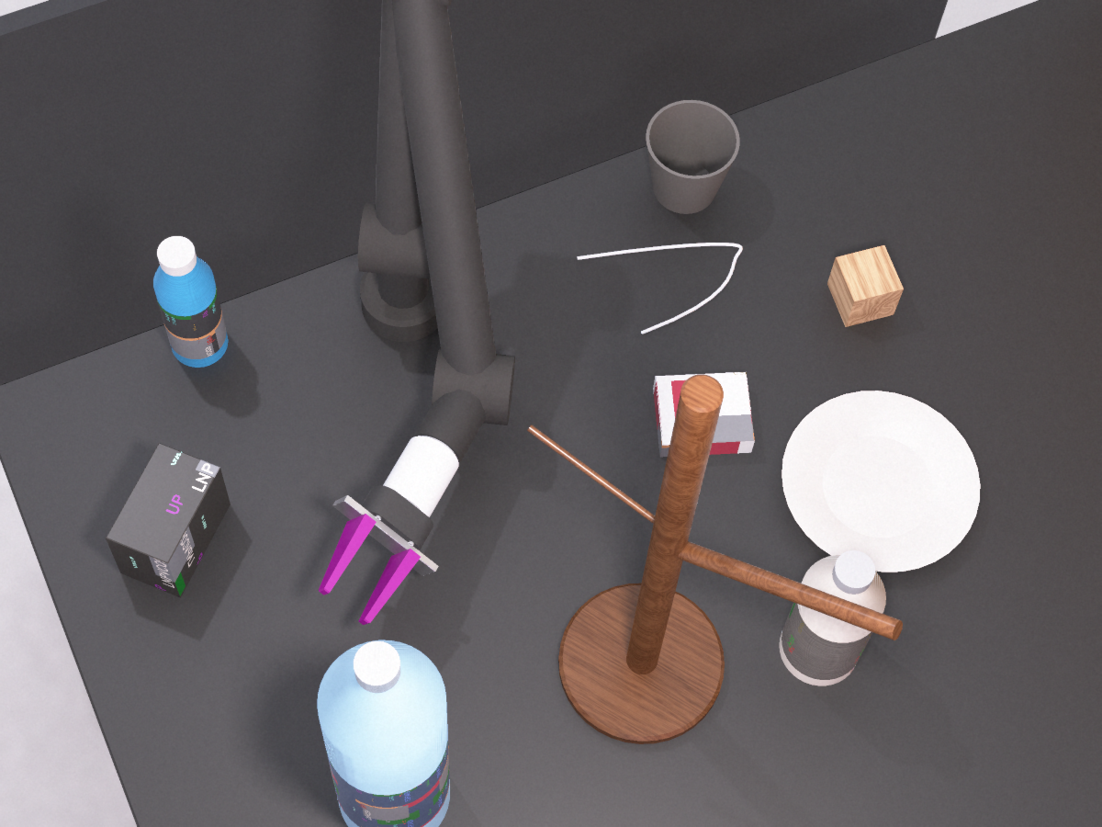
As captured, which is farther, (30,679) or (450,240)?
(30,679)

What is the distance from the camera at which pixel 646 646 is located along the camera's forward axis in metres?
1.544

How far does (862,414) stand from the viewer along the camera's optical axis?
1.717 metres

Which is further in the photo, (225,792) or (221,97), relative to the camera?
(221,97)

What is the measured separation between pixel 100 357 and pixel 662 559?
1.969 ft

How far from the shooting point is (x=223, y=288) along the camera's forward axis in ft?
7.397

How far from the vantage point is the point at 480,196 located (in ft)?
7.631

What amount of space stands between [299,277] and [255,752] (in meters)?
0.434

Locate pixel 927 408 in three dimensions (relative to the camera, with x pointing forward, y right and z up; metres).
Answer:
(1.714, 0.323, 0.004)

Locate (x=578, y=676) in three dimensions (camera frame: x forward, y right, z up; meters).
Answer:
(1.601, 0.022, -0.211)

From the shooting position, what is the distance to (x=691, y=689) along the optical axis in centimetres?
160.0

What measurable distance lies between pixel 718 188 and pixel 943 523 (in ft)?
1.199

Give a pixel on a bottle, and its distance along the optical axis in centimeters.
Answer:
[189,304], 163.2 centimeters

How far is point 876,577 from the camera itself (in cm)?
152.1

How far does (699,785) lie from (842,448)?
32.3cm

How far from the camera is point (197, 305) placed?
1638mm

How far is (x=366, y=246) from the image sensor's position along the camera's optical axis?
1636mm

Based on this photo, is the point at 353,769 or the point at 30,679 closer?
the point at 353,769
